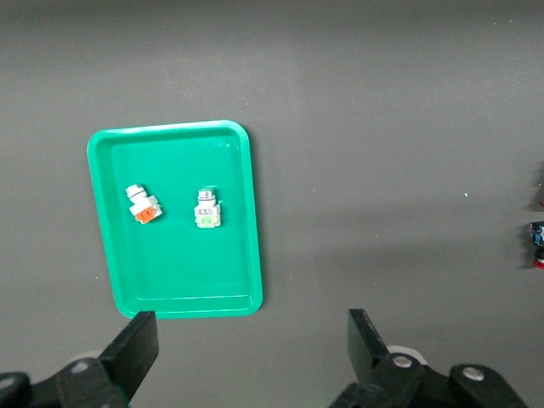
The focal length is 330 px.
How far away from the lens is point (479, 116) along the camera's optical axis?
1.669ft

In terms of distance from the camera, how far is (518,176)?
0.525m

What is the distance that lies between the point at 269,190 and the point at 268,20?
0.261 metres

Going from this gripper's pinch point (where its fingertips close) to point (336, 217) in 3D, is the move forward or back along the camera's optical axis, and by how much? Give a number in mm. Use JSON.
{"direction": "forward", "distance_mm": 391}

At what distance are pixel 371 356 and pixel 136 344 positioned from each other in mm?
89

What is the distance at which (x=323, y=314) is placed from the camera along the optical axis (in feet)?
1.948

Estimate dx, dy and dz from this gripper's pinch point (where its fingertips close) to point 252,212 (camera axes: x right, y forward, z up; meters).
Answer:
(-0.025, 0.368, 0.055)

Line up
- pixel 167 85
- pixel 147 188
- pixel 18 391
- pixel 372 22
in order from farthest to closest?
pixel 147 188 → pixel 167 85 → pixel 372 22 → pixel 18 391

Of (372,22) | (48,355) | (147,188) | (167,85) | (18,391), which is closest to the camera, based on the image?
(18,391)

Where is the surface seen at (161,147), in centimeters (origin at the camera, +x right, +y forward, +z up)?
(-18.8, 54.5, 10.0)

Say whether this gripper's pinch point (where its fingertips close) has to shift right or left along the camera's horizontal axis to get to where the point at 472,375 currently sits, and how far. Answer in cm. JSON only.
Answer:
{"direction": "right", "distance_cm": 6.8}

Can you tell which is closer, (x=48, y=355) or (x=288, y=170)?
(x=288, y=170)

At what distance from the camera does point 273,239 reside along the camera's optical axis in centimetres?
56.9

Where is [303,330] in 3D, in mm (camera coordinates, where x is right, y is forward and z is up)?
(54, 603, -225)

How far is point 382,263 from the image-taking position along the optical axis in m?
0.568

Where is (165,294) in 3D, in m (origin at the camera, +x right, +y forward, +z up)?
(-0.200, 0.602, -0.159)

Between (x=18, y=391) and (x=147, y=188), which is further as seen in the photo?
(x=147, y=188)

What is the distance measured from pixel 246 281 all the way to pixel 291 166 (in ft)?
0.719

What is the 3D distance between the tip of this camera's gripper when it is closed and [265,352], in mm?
499

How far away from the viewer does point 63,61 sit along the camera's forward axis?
0.524 meters

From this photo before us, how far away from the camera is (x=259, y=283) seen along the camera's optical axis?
0.563m

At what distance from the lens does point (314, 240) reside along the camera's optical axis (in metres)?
0.566

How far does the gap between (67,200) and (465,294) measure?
71.6 cm

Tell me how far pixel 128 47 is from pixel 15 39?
18.3 cm

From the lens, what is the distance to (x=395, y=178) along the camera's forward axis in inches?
21.08

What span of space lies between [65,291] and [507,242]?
79.2 centimetres
